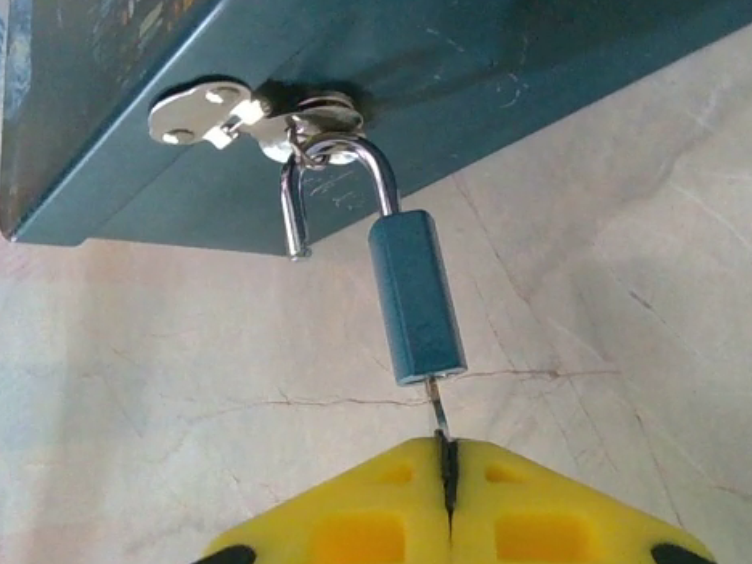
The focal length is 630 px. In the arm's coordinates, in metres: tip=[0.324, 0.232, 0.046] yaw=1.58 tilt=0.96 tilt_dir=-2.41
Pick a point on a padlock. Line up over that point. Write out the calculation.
Padlock: at (418, 309)
Where the gripper would land: (583, 451)
Error right in the image: about 0.000 m
Error up in the image: about 0.024 m
Image right, in the arm's axes = (cos(yaw), sin(yaw)) = (cos(1.58), sin(1.58)) = (-0.009, 1.000)
Image up, in the arm's axes = (-sin(yaw), cos(yaw)) = (-1.000, -0.009)
Move = error right * image right + error up * image up = 0.000 * (-0.009, 1.000) + 0.024 * (-1.000, -0.009) = (-0.024, 0.000) m
Target = tip + move = (0.324, 0.232) + (-0.024, 0.000) = (0.300, 0.232) m
Distance to move = sqrt((-0.024)^2 + 0.000^2) = 0.024 m
Lined up before moving (within 0.02 m)? 0.024 >= 0.02, so no
